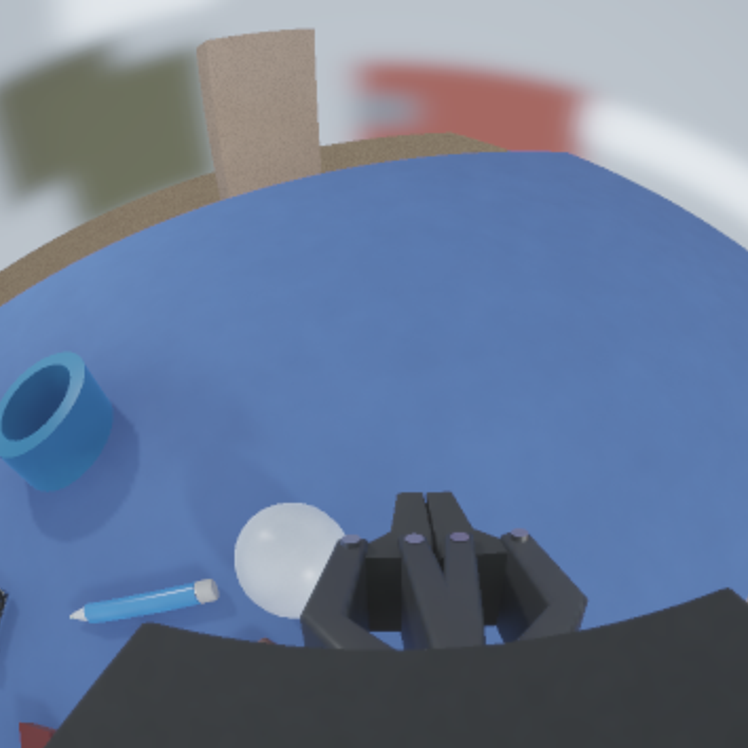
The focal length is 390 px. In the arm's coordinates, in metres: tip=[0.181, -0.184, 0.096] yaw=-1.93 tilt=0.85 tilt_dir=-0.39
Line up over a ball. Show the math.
Ball: pixel (284, 556)
Where the gripper would land if lowered straight down: (407, 581)
Offset right in the image ~ -0.055 m
Offset up in the image ~ -0.005 m (measured in the arm's xy plane; from this camera angle, the point appears above the landing spot)
Image right, in the arm's axes = (cos(yaw), sin(yaw)) = (cos(-1.93), sin(-1.93)) = (-0.352, -0.936)
Image up, in the arm's axes = (-sin(yaw), cos(yaw)) = (0.936, -0.352)
Move = offset right * image right + offset up * image up = -0.055 * (-0.352, -0.936) + (-0.005) * (0.936, -0.352) = (0.015, 0.053) m
New position = tip + move = (0.181, -0.184) + (0.015, 0.053) = (0.196, -0.131) m
Distance to move = sqrt(0.015**2 + 0.053**2) = 0.055 m
Lined up before the move (within 0.02 m)? 0.055 >= 0.02, so no
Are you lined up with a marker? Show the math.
Marker: pixel (148, 603)
Where the gripper would land if lowered straight down: (407, 581)
Offset right in the image ~ -0.142 m
Offset up in the image ~ -0.030 m
Image right, in the arm's axes = (cos(yaw), sin(yaw)) = (cos(-1.93), sin(-1.93)) = (-0.352, -0.936)
Image up, in the arm's axes = (-sin(yaw), cos(yaw)) = (0.936, -0.352)
Move = offset right * image right + offset up * image up = -0.142 * (-0.352, -0.936) + (-0.030) * (0.936, -0.352) = (0.022, 0.143) m
New position = tip + move = (0.181, -0.184) + (0.022, 0.143) = (0.203, -0.041) m
Distance to move = sqrt(0.022**2 + 0.143**2) = 0.145 m
Lined up (within 0.02 m)? 0.145 >= 0.02, so no
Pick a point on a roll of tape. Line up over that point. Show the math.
Roll of tape: pixel (64, 434)
Where the gripper would land if lowered straight down: (407, 581)
Offset right in the image ~ -0.233 m
Offset up in the image ~ 0.061 m
Image right, in the arm's axes = (cos(yaw), sin(yaw)) = (cos(-1.93), sin(-1.93)) = (-0.352, -0.936)
Image up, in the arm's axes = (-sin(yaw), cos(yaw)) = (0.936, -0.352)
Move = offset right * image right + offset up * image up = -0.233 * (-0.352, -0.936) + 0.061 * (0.936, -0.352) = (0.139, 0.197) m
New position = tip + move = (0.181, -0.184) + (0.139, 0.197) = (0.320, 0.013) m
Distance to move = sqrt(0.139**2 + 0.197**2) = 0.241 m
Lined up before the move (within 0.02 m)? 0.241 >= 0.02, so no
